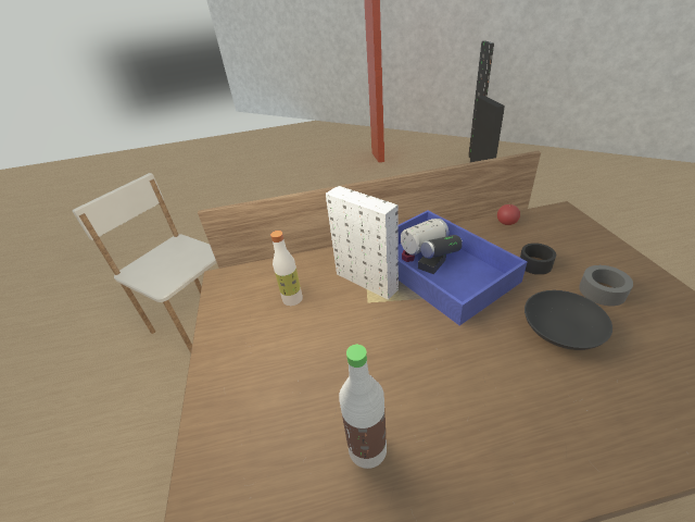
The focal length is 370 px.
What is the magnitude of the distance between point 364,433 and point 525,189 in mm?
1344

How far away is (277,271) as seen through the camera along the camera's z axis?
1010 millimetres

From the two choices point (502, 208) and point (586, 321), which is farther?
point (502, 208)

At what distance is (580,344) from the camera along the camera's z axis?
2.902 ft

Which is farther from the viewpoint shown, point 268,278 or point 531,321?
point 268,278

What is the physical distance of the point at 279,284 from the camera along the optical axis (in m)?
1.04

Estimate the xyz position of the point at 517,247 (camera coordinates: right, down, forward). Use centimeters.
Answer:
(54.6, -4.4, 120.3)

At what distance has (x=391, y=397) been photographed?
2.716 ft

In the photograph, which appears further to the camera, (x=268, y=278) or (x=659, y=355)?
(x=268, y=278)

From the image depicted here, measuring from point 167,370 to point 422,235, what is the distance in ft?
5.33

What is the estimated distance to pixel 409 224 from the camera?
4.113ft

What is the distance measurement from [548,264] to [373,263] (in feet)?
1.67

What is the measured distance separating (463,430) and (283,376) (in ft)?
1.36

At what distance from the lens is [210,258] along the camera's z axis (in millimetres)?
1998

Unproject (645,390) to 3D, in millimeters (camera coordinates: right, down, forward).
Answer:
(627, 273, 787)

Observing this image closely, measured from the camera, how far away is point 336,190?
100.8 centimetres

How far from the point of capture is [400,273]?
1.10 m
